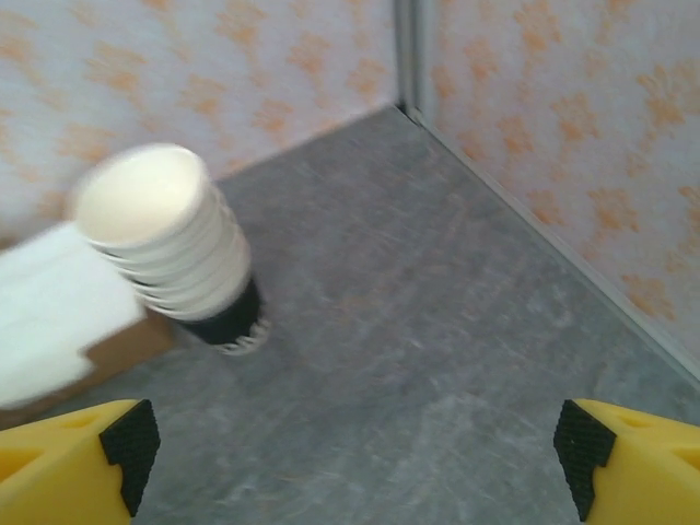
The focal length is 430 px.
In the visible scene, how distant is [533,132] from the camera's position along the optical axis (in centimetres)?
46.0

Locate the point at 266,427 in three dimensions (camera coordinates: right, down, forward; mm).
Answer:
(-76, 144, 365)

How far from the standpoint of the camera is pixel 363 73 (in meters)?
0.593

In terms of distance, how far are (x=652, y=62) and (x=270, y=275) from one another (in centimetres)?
38.0

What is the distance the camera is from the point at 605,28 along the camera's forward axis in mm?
333

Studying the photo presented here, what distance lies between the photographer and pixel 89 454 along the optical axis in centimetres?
7.3

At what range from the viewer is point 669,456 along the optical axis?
0.066m

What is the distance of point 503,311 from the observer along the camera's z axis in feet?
1.310

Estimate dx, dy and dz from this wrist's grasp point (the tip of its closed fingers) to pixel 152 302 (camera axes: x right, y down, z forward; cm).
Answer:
(-14.8, -0.3, 21.8)

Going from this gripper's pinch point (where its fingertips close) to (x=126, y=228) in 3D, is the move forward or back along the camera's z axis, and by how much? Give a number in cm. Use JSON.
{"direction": "forward", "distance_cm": 17.1}

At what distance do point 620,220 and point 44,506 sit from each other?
1.506 ft

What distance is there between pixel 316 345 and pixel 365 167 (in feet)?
0.805

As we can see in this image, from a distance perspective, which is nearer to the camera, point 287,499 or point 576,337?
point 287,499

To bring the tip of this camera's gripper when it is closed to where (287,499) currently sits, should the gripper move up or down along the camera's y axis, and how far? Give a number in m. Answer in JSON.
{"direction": "down", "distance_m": 0.152}

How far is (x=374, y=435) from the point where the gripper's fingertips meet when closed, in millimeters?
279

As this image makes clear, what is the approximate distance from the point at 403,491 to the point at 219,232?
0.775 ft

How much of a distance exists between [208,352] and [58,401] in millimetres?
142

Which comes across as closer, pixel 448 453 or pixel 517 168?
pixel 448 453

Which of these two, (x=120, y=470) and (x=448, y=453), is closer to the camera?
(x=120, y=470)

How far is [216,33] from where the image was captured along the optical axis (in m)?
0.472

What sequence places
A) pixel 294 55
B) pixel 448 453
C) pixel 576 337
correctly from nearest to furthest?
1. pixel 448 453
2. pixel 576 337
3. pixel 294 55

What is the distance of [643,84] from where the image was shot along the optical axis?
1.068ft

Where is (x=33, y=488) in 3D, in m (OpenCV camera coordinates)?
(-0.046, 0.033, 0.061)

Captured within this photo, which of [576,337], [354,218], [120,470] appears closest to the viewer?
[120,470]

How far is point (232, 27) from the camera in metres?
0.476

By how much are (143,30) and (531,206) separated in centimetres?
47.3

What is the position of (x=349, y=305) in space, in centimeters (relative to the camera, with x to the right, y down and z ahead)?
(-0.5, 4.6, 42.6)
